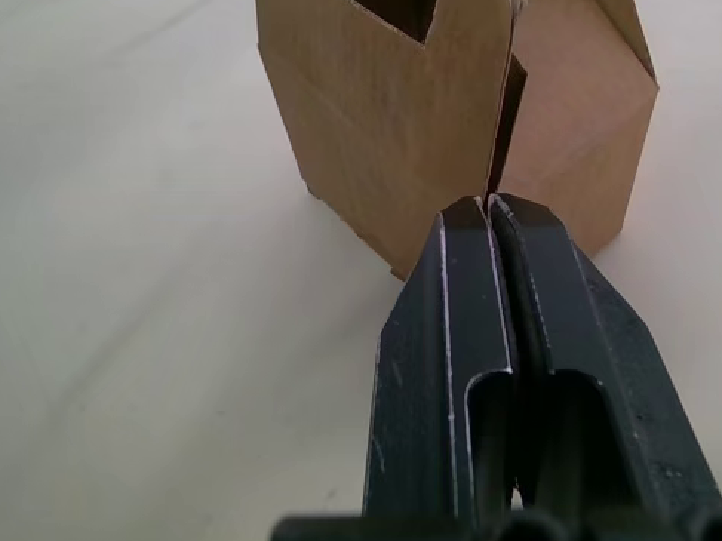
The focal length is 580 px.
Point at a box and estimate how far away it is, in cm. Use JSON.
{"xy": [482, 67], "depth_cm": 10.1}
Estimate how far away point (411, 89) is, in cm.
12.3
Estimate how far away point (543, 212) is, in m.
0.085
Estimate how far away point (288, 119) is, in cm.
18.8
